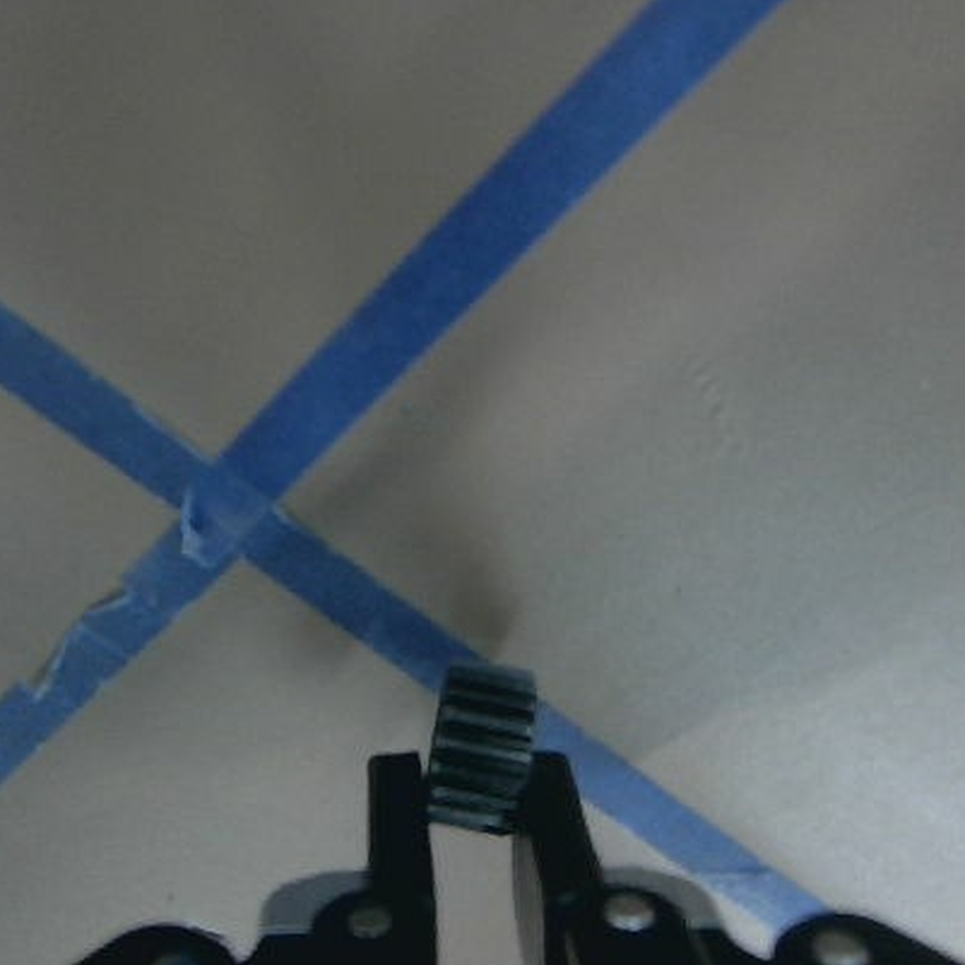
How wide is the small black toothed bearing gear where the fingers would close on it? Reply in plain English. The estimated width of the small black toothed bearing gear is 0.5 inches.
Guess the length of the small black toothed bearing gear. Reply in plain English. The object referred to as the small black toothed bearing gear is roughly 0.9 inches long.
Guess how far the small black toothed bearing gear is from the lens. Reply in plain English. Relative to the camera, the small black toothed bearing gear sits at a depth of 6.0 inches.
